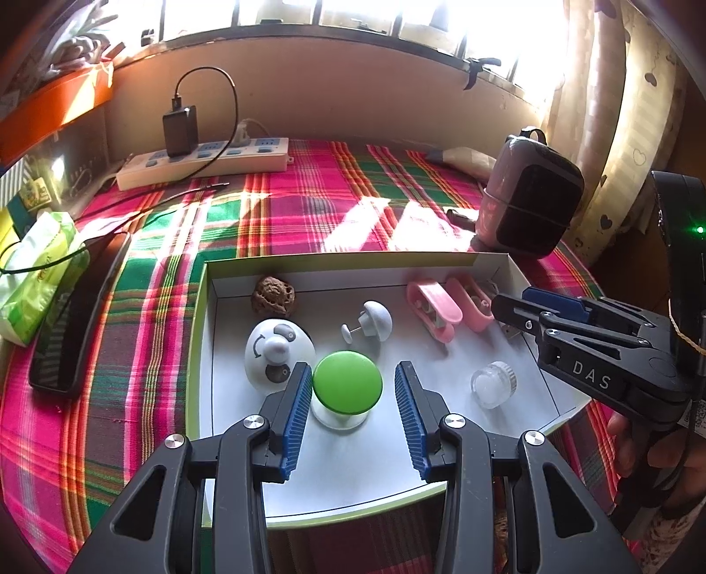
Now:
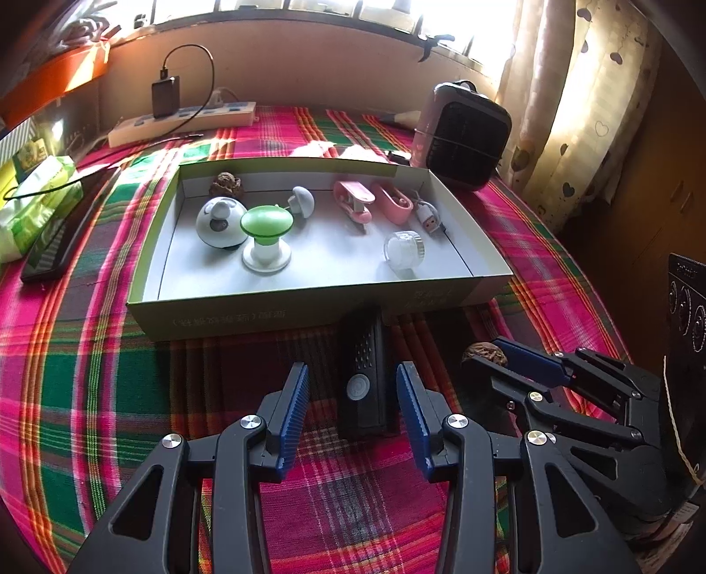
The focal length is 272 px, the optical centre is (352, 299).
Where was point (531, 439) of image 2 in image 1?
on the gripper
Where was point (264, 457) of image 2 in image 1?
on the gripper
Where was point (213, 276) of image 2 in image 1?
hidden
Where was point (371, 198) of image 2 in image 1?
[457, 313]
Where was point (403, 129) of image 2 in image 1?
[452, 169]
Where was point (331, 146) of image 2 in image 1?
[386, 205]
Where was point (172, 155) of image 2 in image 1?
[193, 215]
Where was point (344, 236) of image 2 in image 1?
[426, 361]
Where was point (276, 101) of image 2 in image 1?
[308, 134]
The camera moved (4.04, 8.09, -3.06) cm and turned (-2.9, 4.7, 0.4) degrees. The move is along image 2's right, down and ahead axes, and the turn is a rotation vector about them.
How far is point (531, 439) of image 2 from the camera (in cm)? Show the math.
Match in image 1: it moves with the camera, so can't triangulate
Estimated depth ≈ 6.2 cm
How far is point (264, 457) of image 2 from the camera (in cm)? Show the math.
Match in image 1: it moves with the camera, so can't triangulate
Estimated depth ≈ 6.7 cm
